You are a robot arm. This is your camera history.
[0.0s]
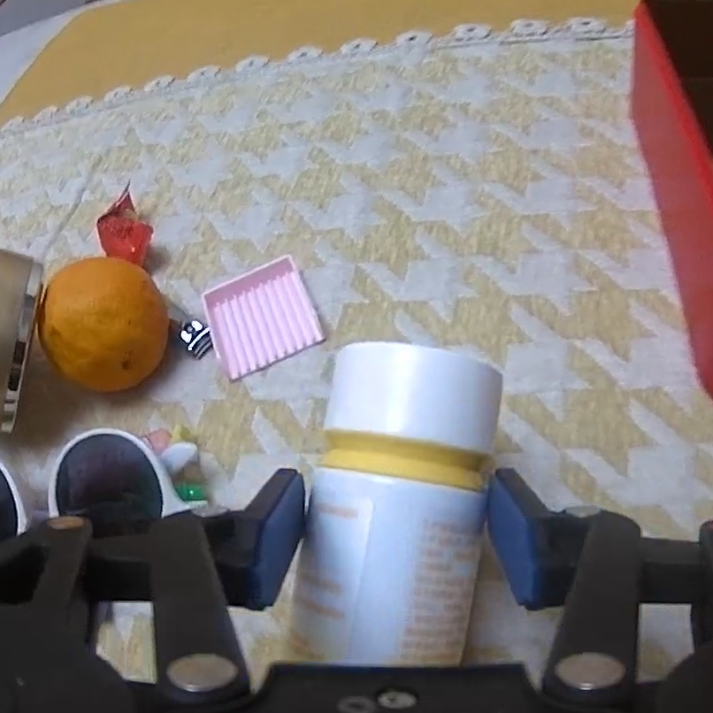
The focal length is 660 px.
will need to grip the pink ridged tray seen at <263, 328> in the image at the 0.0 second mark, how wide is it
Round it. 0.04 meters.
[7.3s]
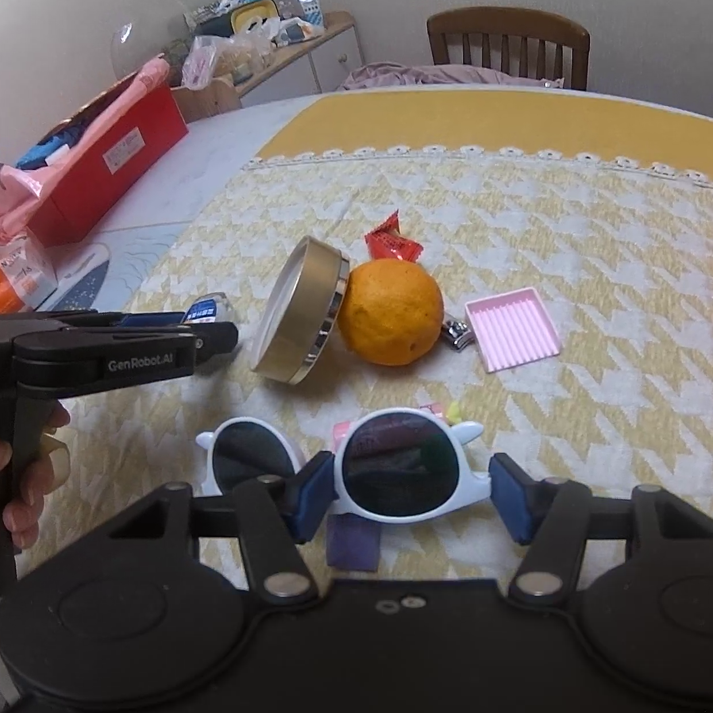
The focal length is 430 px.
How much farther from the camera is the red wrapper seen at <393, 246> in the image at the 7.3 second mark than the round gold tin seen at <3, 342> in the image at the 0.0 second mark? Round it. 0.05 meters.
